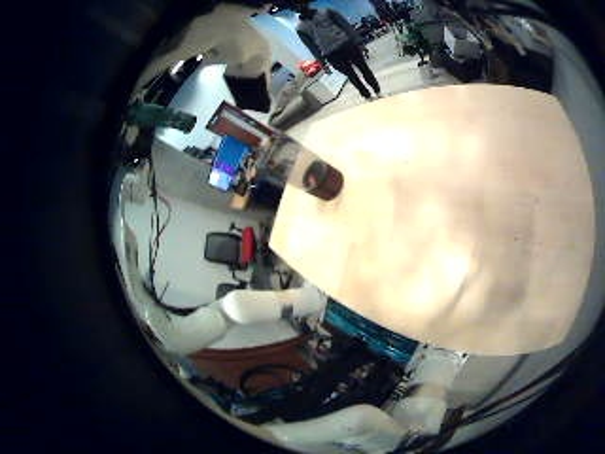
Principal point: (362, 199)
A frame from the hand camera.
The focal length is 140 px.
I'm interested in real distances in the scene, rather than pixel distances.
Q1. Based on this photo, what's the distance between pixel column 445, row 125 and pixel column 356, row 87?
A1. ~177.1 centimeters

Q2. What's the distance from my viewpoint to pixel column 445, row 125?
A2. ~33.7 centimeters

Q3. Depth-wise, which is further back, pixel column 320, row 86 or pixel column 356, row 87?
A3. pixel column 320, row 86

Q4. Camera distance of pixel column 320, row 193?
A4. ~43.3 centimeters

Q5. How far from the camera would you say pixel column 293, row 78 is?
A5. ~245.1 centimeters

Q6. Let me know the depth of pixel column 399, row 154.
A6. ~39.0 centimeters

